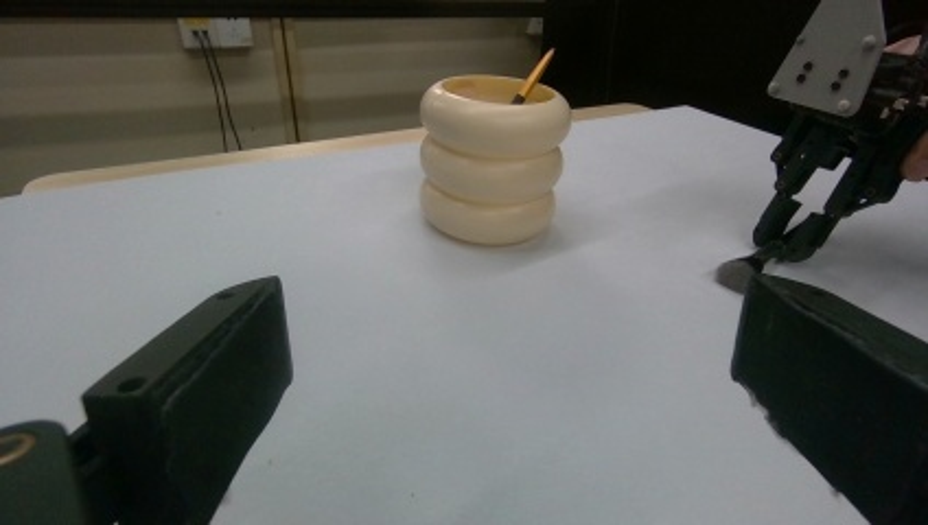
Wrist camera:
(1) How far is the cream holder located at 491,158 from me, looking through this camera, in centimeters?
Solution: Approximately 30.0 centimeters.
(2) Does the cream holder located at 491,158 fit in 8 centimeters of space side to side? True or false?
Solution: false
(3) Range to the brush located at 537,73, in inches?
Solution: The camera is 13.3 inches from the brush located at 537,73.
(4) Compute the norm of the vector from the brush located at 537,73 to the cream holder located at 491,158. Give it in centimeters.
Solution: It comes to 8.6 centimeters.
